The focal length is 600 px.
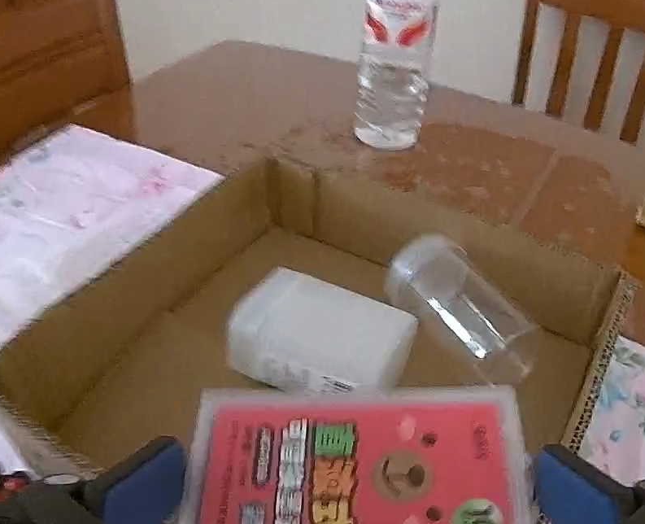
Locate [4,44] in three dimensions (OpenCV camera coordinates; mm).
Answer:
(-368, -255, 598)

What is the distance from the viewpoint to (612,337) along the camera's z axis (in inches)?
10.89

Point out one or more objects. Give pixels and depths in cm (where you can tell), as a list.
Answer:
- red card [355, 483]: 12.4 cm
- water bottle [395, 36]
- open cardboard box [607, 312]
- white plastic bottle [322, 341]: 30.0 cm
- clear plastic cup [460, 308]

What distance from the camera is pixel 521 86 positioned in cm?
117.2

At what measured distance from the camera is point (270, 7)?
59.10 inches

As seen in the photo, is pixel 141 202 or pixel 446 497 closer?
pixel 446 497

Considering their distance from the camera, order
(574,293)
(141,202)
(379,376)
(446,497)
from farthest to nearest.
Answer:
(141,202) → (574,293) → (379,376) → (446,497)

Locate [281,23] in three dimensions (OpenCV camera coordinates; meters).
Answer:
(-0.115, -0.631, 1.512)

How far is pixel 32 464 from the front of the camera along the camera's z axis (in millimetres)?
275

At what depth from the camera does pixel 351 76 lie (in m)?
0.690

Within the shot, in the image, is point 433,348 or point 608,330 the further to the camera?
point 433,348

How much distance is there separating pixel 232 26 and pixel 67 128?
1.127 meters

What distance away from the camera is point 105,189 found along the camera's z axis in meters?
0.503

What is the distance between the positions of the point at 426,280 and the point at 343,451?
0.214 m

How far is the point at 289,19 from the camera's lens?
1489mm

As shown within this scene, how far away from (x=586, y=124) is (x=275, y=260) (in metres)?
0.978

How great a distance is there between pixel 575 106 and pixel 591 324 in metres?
0.965

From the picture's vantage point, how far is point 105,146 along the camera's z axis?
0.558 m
